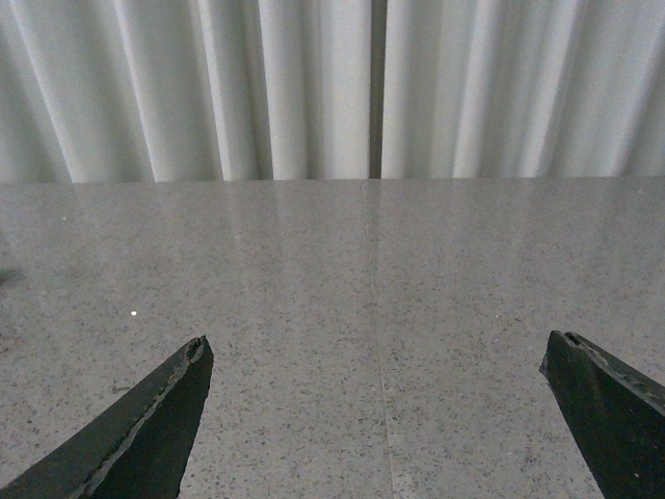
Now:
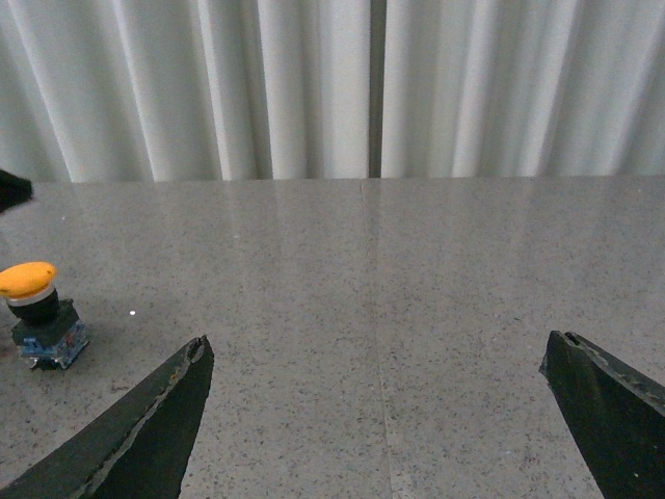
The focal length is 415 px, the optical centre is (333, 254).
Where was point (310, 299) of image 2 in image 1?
[311, 300]
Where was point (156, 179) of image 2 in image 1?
[157, 179]
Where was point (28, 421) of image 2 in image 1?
[30, 421]
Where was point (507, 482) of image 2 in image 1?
[508, 483]
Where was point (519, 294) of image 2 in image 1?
[519, 295]
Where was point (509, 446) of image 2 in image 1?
[510, 447]
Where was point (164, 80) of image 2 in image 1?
[165, 80]
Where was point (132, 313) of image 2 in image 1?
[133, 313]
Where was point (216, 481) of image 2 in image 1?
[218, 482]
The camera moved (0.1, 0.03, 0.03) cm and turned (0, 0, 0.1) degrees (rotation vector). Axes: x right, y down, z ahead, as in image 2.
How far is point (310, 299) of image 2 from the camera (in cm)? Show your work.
Same point in image 1: (311, 300)
Lens distortion: small
With the camera's turn undone = (311, 300) rotated by (0, 0, -0.1) degrees = (311, 300)
Parallax in x = 311 - 310 = 1 px, too small to triangulate
Depth by eye ≈ 38.5 cm
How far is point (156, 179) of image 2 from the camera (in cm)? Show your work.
Same point in image 1: (157, 179)
Lens distortion: small
With the camera's turn undone = (157, 179) rotated by (0, 0, -0.1) degrees = (157, 179)
Parallax in x = 157 - 156 = 1 px, too small to triangulate
Depth by eye ≈ 67.4 cm
